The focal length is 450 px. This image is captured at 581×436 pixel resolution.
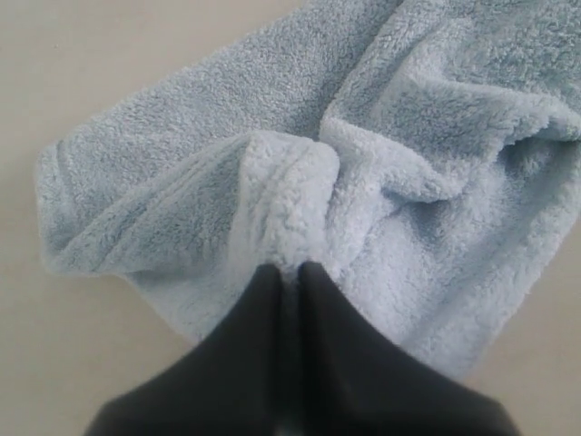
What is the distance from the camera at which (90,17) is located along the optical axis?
32.1cm

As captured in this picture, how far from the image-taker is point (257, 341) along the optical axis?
0.253 feet

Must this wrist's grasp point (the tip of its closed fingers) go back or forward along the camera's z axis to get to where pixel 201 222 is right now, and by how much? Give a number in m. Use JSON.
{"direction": "forward", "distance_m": 0.104}

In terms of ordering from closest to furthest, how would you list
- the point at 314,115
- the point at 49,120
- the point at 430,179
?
the point at 430,179 → the point at 314,115 → the point at 49,120

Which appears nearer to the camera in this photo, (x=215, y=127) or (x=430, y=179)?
(x=430, y=179)

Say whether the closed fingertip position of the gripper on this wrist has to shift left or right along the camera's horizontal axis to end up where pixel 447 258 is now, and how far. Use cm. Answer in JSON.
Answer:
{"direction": "right", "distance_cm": 7.3}

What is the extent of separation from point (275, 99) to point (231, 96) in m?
0.026

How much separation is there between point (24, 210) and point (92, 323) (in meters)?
0.093

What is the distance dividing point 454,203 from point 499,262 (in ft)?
0.108

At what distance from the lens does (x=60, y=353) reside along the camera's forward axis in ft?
0.875

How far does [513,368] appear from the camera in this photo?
222 mm

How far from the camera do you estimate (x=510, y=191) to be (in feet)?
0.719

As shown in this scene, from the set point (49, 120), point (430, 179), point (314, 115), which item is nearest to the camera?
point (430, 179)

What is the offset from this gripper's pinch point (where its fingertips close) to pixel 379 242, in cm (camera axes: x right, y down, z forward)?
(4.1, -1.1, 8.7)

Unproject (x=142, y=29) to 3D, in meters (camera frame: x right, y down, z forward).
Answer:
(-0.100, -0.116, 0.310)

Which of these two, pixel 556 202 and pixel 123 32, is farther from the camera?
pixel 123 32

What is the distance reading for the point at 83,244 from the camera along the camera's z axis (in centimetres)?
22.7

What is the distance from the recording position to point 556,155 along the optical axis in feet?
0.711

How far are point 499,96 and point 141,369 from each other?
23.7 cm

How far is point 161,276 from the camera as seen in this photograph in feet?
0.776

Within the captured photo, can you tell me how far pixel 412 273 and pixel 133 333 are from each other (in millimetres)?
161

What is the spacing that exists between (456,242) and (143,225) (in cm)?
15.3

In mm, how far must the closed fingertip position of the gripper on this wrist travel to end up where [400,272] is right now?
101

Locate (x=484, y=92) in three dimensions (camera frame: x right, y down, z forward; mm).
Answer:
(94, -51, 217)

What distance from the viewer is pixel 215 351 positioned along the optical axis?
7.3 cm

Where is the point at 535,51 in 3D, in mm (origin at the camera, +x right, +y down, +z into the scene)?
(122, -73, 224)

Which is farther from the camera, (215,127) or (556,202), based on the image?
(215,127)
